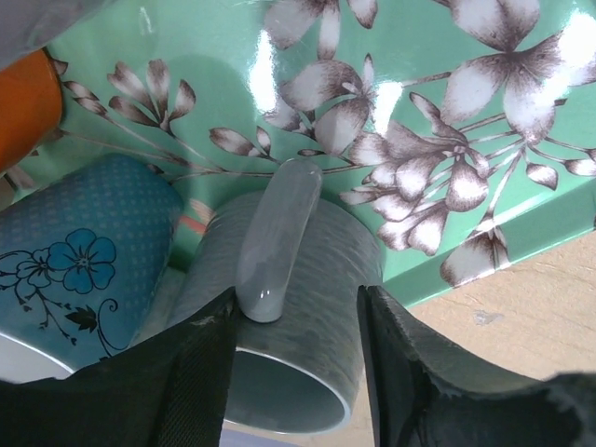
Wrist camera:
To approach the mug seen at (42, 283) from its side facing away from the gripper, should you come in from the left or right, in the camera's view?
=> left
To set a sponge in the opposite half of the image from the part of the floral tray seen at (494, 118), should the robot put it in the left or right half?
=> left
